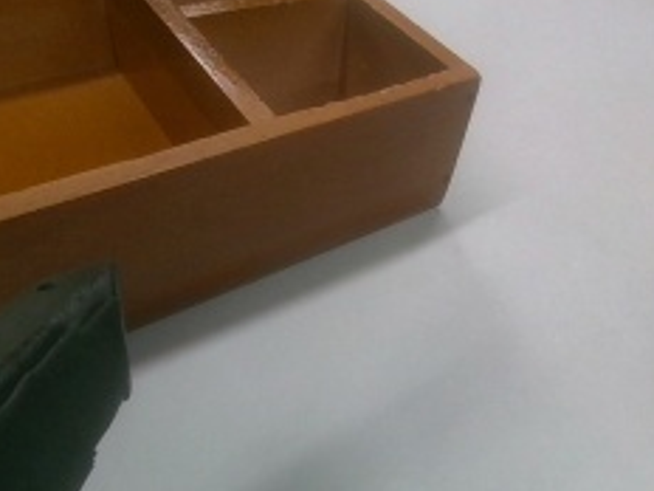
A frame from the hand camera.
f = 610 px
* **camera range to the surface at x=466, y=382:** 0.165 m
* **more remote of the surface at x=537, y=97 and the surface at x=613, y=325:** The surface at x=537, y=97
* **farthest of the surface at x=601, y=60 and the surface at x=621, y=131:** The surface at x=601, y=60
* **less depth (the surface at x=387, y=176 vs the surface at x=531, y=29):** The surface at x=387, y=176
